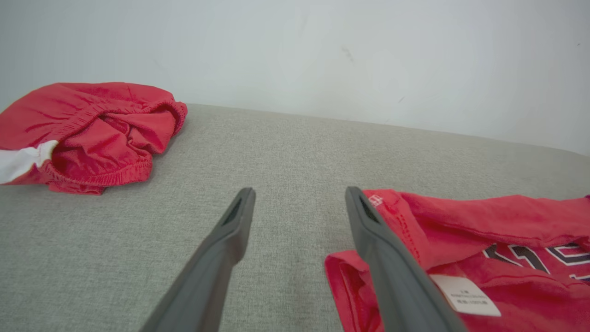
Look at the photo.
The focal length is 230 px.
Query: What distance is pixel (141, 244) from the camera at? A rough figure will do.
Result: Relative to the camera, pixel (141, 244) sits at a depth of 17cm.
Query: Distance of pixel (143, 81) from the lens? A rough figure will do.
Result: From the viewpoint of this photo, pixel (143, 81) is 53cm away.
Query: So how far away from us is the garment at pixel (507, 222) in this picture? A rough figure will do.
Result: The depth of the garment at pixel (507, 222) is 17cm.
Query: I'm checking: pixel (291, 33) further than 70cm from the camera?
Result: No
